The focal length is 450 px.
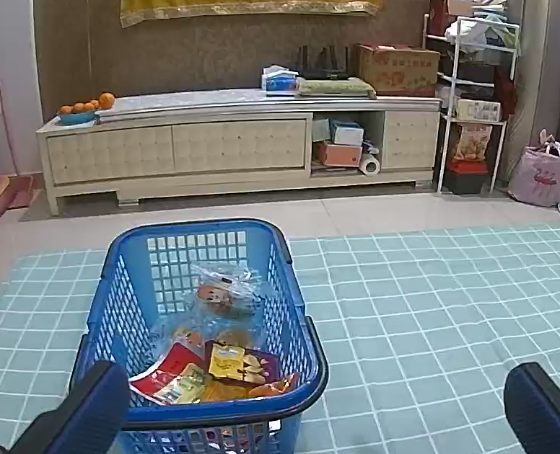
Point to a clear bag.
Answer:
(228, 287)

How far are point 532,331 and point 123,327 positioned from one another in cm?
47.4

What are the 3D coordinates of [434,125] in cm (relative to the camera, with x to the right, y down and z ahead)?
(66.4, -44.6, 180.6)

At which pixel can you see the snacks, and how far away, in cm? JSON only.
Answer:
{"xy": [220, 368], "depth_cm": 36.7}

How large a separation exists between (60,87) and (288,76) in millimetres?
1068

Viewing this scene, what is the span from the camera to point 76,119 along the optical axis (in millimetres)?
1606

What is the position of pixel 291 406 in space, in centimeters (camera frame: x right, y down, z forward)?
(0.6, 11.1, 25.8)

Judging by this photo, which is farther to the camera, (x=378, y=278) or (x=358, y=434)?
(x=378, y=278)

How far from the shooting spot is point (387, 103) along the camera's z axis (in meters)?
1.729

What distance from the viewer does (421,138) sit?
6.003 feet

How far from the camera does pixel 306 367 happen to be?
1.006 feet

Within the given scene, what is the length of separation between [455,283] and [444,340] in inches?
4.91

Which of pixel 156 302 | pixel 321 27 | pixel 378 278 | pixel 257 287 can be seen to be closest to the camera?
pixel 257 287

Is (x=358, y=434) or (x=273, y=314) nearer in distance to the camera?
(x=358, y=434)

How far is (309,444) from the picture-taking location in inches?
14.19

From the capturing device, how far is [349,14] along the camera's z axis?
1833 mm

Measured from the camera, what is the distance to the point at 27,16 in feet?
5.251

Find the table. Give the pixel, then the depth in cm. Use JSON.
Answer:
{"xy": [451, 326], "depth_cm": 50.1}

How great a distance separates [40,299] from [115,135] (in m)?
1.207

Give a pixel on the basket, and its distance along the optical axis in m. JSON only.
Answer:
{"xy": [307, 376], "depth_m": 0.295}

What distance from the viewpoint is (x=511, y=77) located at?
5.511ft
